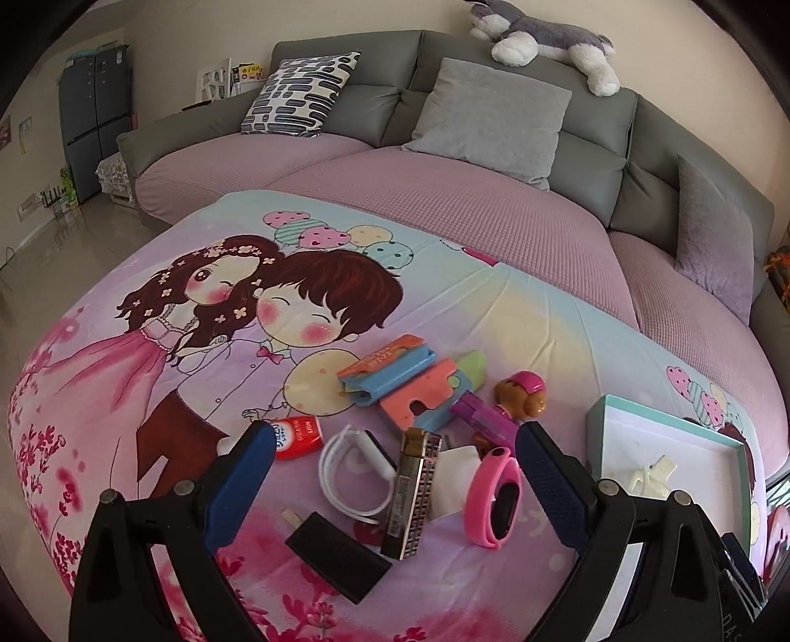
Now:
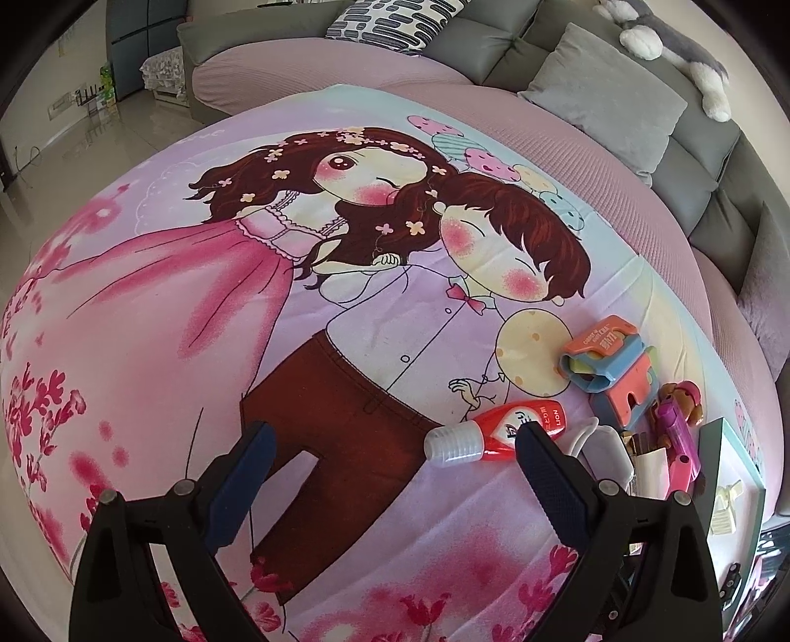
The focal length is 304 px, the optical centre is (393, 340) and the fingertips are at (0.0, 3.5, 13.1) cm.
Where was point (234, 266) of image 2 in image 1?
[137, 358]
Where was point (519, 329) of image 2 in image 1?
[308, 368]
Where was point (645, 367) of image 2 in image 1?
[444, 372]
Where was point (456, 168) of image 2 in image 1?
[284, 254]
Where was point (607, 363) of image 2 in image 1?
[365, 379]
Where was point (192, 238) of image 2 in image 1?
[118, 343]
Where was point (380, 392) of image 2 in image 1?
[201, 421]
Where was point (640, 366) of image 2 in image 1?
[435, 373]
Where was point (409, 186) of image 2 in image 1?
[241, 282]
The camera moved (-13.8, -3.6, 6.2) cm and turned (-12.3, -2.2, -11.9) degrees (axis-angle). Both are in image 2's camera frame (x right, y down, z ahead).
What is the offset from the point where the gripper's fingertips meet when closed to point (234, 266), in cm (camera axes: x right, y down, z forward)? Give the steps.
Same point in image 1: (137, 358)
Lens distortion: too large to triangulate
Depth ≈ 15.3 cm
Right of the camera ≈ -9.1 cm
Down from the camera ≈ -4.2 cm
From the fingertips = (right, down, depth) − fingertips = (-9.1, -4.2, 15.3) − (0.0, 3.5, 13.1) = (-9.1, -7.7, 2.2) cm
Between the fingers? no
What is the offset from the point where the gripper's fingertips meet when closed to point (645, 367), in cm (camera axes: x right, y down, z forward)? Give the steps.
Same point in image 1: (444, 372)
Lens distortion: too large to triangulate
Depth ≈ 16.5 cm
Right of the camera ≈ 18.4 cm
Down from the camera ≈ 2.0 cm
From the fingertips = (right, down, depth) − fingertips = (18.4, 2.0, 16.5) − (0.0, 3.5, 13.1) = (18.4, -1.5, 3.4) cm
Between the fingers? no
